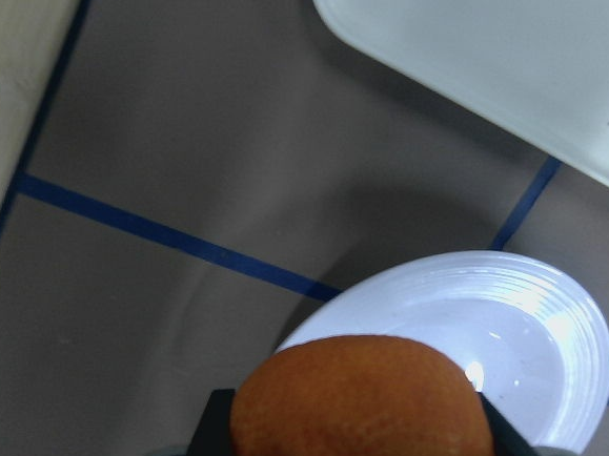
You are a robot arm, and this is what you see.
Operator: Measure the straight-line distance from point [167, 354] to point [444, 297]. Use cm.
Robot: About 14.7 cm.
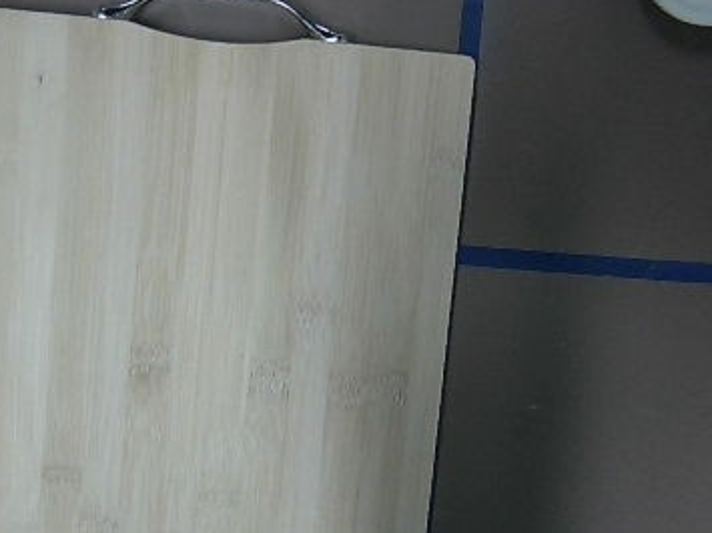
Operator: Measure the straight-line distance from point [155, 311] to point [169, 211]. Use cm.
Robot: About 4.8 cm.
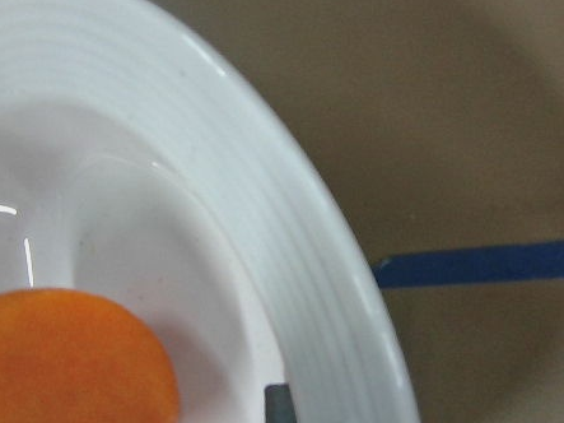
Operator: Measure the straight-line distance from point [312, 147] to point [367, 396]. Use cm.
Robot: About 7.6 cm.
